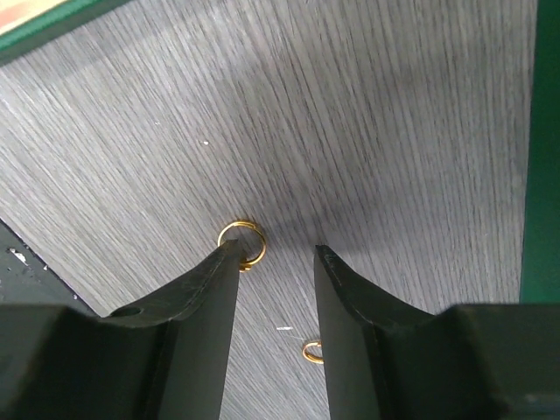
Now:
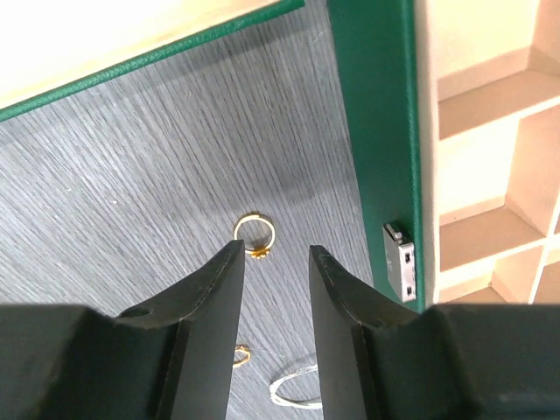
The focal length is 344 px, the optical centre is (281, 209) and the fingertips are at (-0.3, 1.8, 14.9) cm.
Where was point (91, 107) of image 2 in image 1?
[188, 12]
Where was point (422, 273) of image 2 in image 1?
out of view
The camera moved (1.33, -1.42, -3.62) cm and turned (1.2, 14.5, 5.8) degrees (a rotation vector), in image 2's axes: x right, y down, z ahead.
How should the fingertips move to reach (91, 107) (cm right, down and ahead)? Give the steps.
Match in image 1: (188, 12)
Lens distortion: small
Corrected for the turn = (188, 12) rotated by (-1.2, -14.5, -5.8) degrees = (65, 15)
Parallax in y = 15 − 107 = -92 px
Pixels from centre = 15 − 209 = -194 px
Depth = (focal length × move down − pixels from centre × move ahead) / parallax = (344 × (-1.42) − (-194) × (-3.62)) / (-92) = (-488.48 − 702.28) / (-92) = -1190.76 / (-92) = 12.9 cm
Right of the camera = (x − centre x) × depth / focal length = (91 − 281) × 12.9 / 344 = -7.1 cm
Down from the camera = (y − centre y) × depth / focal length = (107 − 209) × 12.9 / 344 = -3.8 cm
Offset = (right, down, depth) − fingertips = (-7.1, -3.8, 12.9) − (-0.3, 1.8, 14.9) = (-6.8, -5.6, -2.0) cm
Is that point where the fingertips would close? no
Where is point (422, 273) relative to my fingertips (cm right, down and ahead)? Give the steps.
Match in image 1: out of view, so can't triangulate
Estimated depth ≈ 13.3 cm
Right of the camera = (x − centre x) × depth / focal length = (422 − 281) × 13.3 / 344 = 5.5 cm
Down from the camera = (y − centre y) × depth / focal length = (273 − 209) × 13.3 / 344 = 2.5 cm
Offset = (right, down, depth) − fingertips = (5.5, 2.5, 13.3) − (-0.3, 1.8, 14.9) = (5.8, 0.7, -1.6) cm
Is that point where the fingertips would close? no
